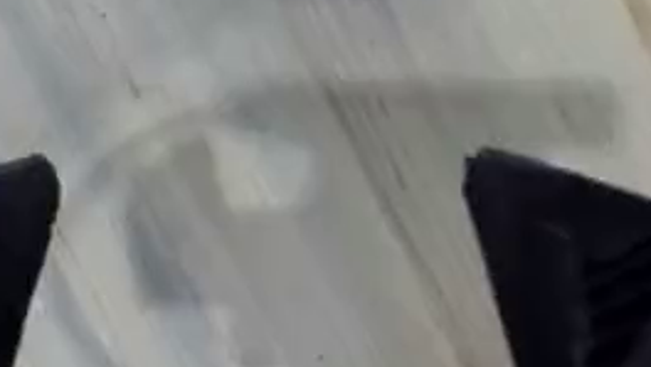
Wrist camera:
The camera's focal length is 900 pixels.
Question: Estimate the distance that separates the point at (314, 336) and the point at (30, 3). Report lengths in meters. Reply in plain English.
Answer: Around 0.201 metres, point to point.

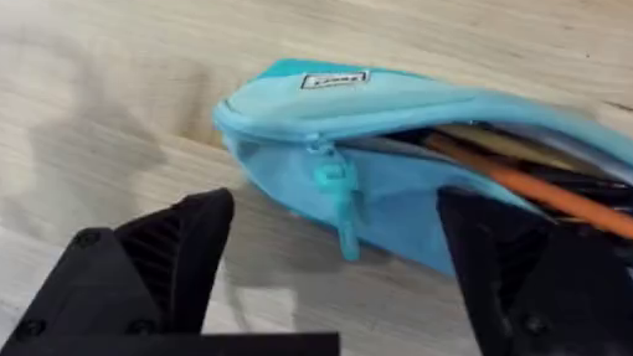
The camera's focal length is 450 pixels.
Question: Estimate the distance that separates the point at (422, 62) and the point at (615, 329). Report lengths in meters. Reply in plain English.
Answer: Around 0.187 metres, point to point.

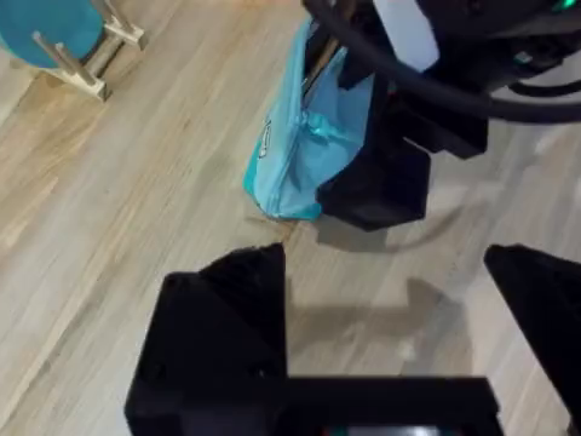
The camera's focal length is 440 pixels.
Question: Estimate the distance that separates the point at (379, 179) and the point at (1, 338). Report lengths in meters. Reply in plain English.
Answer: Around 0.367 metres, point to point.

